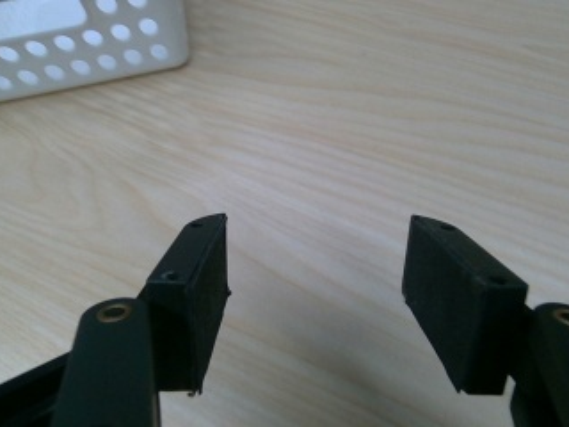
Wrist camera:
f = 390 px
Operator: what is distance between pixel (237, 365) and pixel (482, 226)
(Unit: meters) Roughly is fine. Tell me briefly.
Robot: The distance is about 0.11m.
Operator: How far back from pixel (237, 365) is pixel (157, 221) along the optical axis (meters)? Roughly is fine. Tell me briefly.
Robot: Roughly 0.03m farther from the camera.
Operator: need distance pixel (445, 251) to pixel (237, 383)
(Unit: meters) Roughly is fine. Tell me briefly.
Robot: Close to 0.09m.
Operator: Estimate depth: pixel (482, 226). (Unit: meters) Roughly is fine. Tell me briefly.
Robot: Maybe 0.16m.
